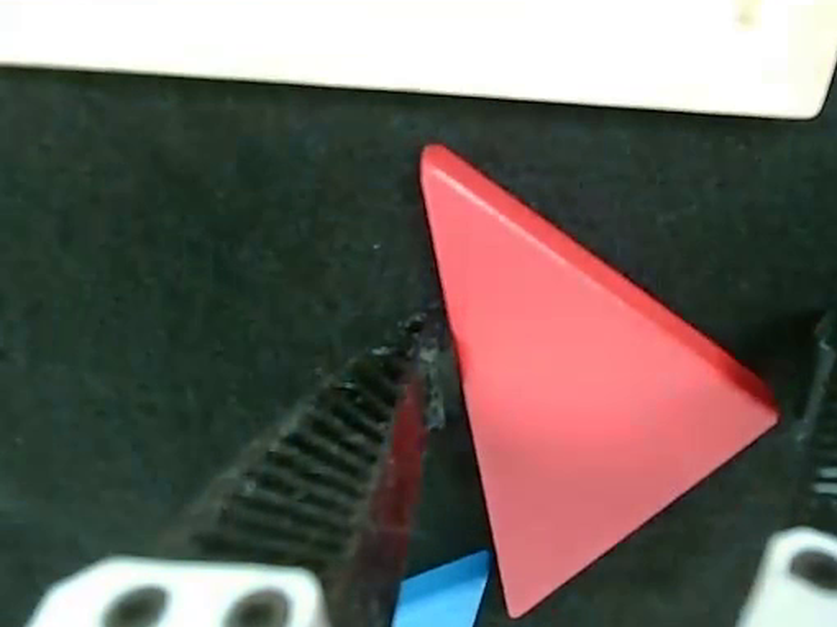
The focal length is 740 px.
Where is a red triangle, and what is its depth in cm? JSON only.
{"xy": [575, 391], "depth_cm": 11.9}
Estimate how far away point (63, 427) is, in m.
0.138
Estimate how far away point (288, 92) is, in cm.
10.6
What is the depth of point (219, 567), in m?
0.077
